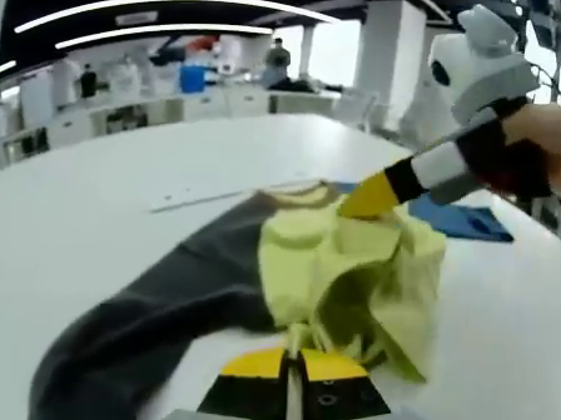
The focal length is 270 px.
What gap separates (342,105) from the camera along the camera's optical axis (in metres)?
2.372

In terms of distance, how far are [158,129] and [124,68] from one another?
511.9cm

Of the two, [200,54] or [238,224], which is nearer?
[238,224]

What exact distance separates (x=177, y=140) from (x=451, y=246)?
626mm

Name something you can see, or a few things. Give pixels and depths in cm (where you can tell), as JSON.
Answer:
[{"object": "dark grey sleeve", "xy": [118, 344], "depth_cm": 14.5}, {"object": "white desk", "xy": [30, 256]}]

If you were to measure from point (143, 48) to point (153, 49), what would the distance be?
0.252 metres

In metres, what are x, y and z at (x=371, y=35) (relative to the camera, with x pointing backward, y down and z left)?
(-3.631, -3.019, -1.477)

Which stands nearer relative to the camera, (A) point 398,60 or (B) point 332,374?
(B) point 332,374

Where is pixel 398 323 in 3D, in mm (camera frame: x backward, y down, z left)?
(-146, 71, -75)

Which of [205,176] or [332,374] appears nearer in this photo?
[332,374]

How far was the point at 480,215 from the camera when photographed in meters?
0.396

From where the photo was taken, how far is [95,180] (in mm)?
408

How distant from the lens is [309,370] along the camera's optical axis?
0.085 metres

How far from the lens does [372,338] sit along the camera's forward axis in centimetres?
15.0

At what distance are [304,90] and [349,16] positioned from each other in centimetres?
353.4

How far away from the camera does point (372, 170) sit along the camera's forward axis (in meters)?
0.530

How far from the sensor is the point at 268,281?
0.227 m

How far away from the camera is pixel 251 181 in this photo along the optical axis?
422 mm
